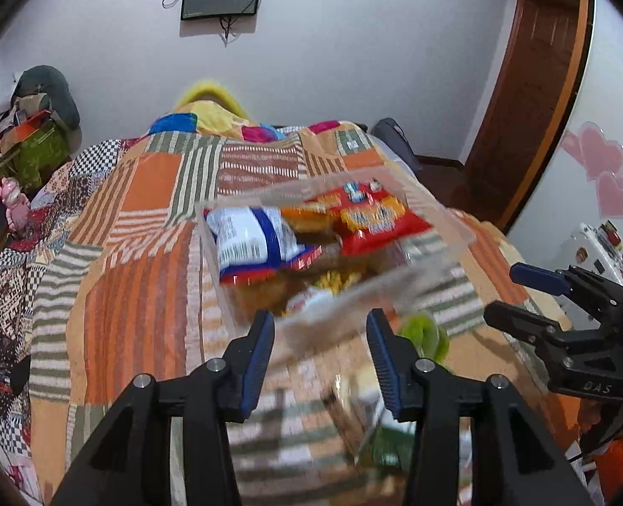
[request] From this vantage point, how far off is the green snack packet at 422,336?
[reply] 0.193m
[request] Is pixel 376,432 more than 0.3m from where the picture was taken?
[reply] No
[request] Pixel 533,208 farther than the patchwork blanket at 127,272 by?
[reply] 0.634m
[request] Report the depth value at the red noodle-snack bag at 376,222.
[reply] 0.226m
